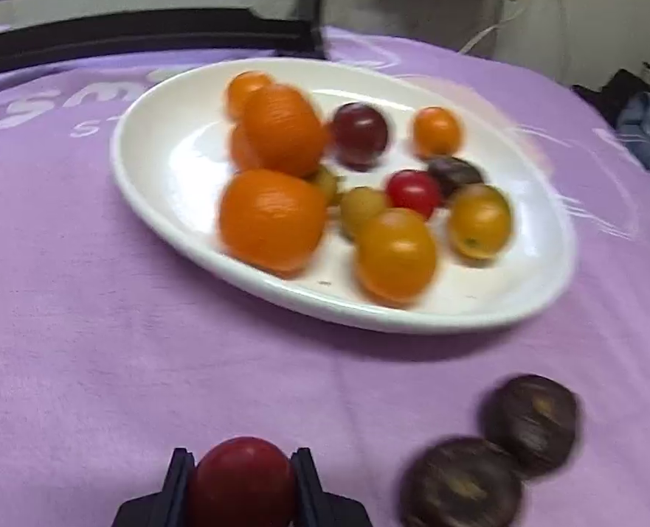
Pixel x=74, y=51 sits 31 centimetres from the camera.
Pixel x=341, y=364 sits 17 centimetres from the camera.
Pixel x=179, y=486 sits 9 centimetres from the camera.
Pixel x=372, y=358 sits 18 centimetres from the camera.
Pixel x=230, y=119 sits 28 centimetres from the camera.
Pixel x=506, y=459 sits 14 centimetres from the camera.
